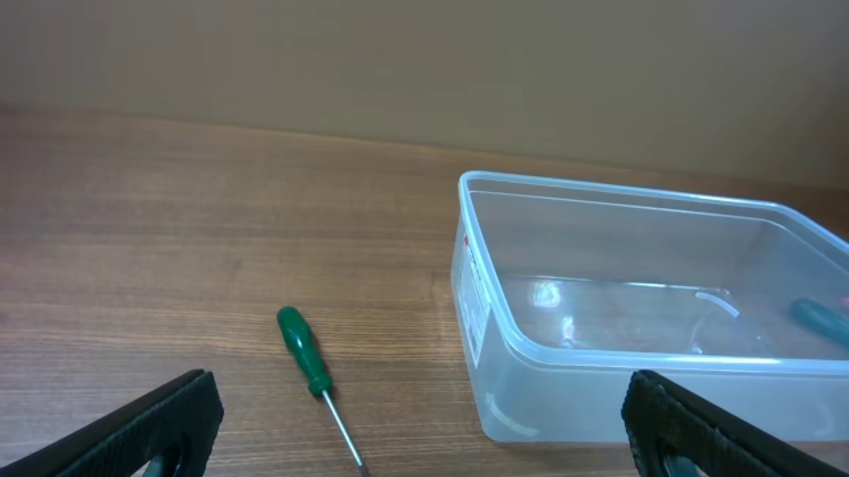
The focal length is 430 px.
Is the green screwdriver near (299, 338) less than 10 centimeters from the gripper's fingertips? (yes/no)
no

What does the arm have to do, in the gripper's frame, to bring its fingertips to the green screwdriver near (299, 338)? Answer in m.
0.084 meters to the left / 0.113 meters down / 0.157 meters forward

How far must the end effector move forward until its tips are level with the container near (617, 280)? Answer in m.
0.275 meters

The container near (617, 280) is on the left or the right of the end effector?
right

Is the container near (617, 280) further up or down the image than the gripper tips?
up

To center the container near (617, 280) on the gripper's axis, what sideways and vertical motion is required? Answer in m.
0.179 meters to the right / 0.139 meters down

